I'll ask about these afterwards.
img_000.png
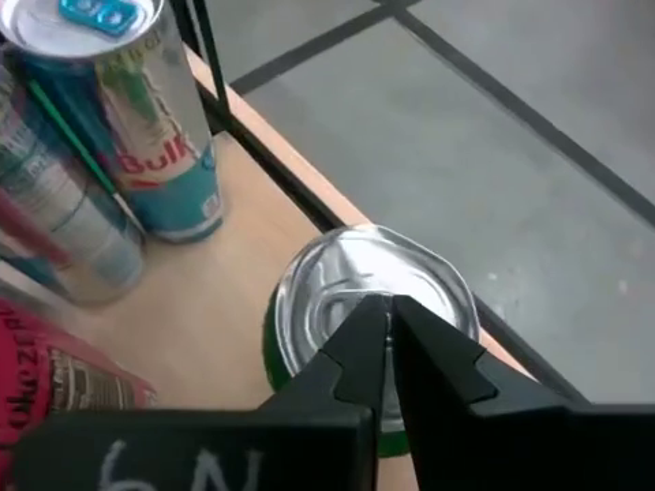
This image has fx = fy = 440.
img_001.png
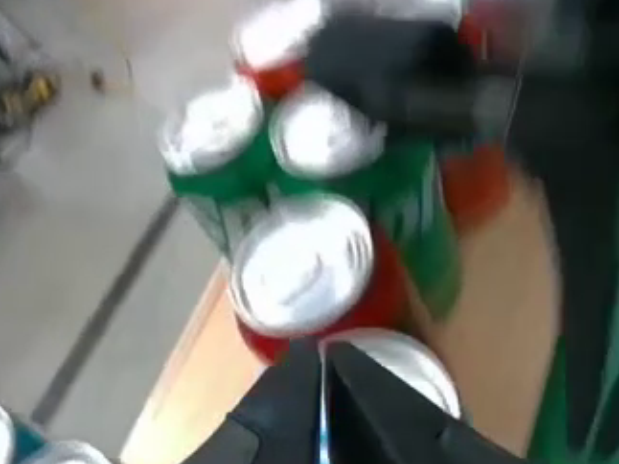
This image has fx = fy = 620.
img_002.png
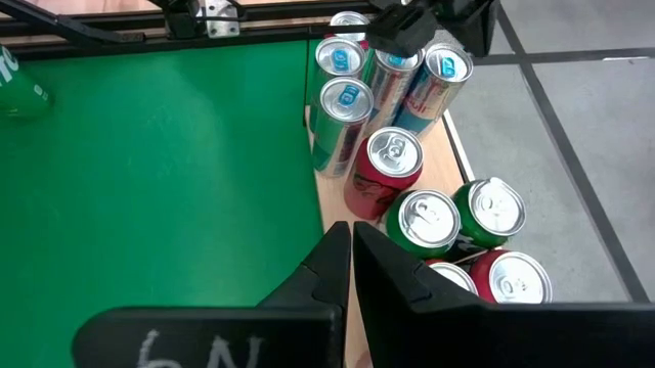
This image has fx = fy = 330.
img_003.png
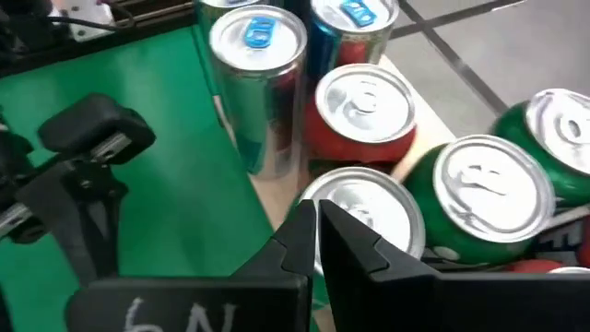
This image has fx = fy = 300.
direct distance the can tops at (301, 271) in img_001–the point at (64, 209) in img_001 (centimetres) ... 205.6
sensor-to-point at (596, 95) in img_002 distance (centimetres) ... 165.5
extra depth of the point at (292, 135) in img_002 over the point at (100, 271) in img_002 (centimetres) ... 9.5
